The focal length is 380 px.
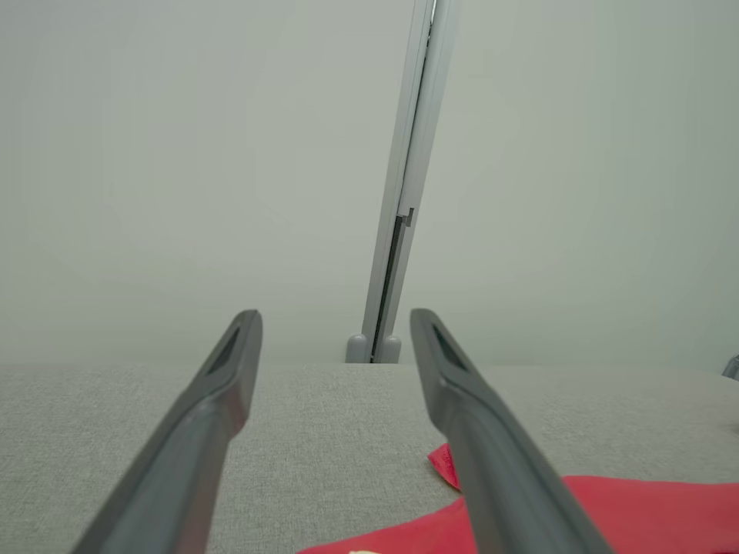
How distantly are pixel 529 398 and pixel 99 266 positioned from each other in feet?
2.230

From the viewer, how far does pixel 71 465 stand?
24.1cm

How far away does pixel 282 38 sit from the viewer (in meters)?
0.564

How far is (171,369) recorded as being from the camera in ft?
1.258

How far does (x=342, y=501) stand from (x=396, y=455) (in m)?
0.063

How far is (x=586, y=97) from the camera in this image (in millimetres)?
698

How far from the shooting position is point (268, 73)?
1.889 feet

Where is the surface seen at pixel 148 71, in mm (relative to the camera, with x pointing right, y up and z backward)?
(-323, 301, -538)

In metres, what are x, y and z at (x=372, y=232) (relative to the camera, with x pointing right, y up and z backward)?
(0.006, 0.081, -0.705)

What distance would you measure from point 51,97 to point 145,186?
0.172 m

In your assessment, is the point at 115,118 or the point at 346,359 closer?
the point at 115,118

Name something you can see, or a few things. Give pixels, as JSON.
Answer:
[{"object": "garment", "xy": [660, 516]}]

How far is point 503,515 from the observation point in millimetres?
57

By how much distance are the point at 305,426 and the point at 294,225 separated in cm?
41.9

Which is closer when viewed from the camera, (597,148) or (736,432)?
(736,432)

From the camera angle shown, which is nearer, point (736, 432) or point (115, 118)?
point (736, 432)

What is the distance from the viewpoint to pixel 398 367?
453 mm

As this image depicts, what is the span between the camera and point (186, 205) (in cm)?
61.3
